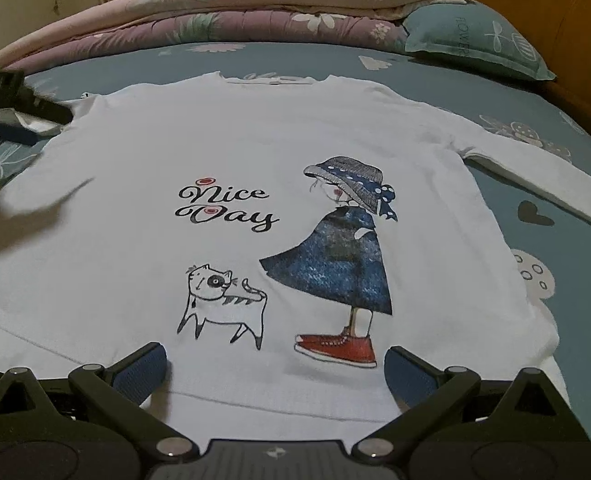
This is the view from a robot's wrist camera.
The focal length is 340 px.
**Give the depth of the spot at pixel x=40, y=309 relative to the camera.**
5.9 in

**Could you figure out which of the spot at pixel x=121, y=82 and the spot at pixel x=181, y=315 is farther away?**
the spot at pixel x=121, y=82

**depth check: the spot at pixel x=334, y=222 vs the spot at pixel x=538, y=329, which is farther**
the spot at pixel x=334, y=222

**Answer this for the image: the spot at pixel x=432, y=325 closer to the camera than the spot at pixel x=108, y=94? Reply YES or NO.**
YES

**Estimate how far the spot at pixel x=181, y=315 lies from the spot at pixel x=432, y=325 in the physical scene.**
4.9 in

